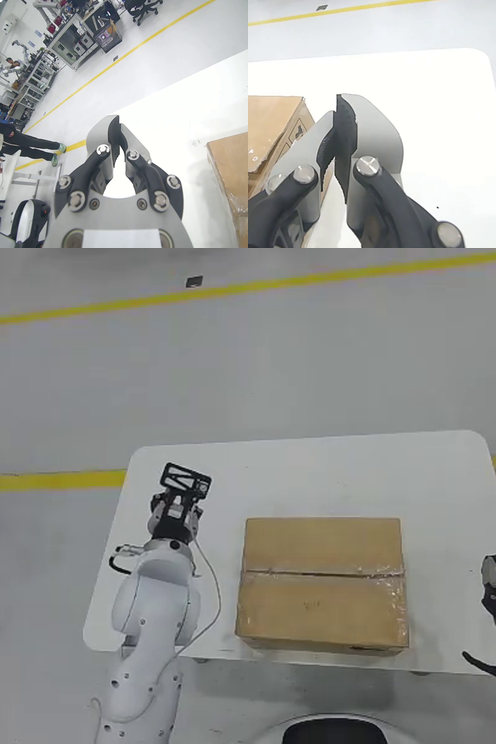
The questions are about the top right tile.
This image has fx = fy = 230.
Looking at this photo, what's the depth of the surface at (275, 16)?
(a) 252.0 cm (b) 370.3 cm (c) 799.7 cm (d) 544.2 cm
a

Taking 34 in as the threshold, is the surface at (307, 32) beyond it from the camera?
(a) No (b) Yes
b

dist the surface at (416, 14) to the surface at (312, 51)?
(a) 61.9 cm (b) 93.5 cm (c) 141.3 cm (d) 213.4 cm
b

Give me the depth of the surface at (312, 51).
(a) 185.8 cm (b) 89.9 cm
a

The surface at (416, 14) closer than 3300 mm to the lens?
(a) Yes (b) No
a

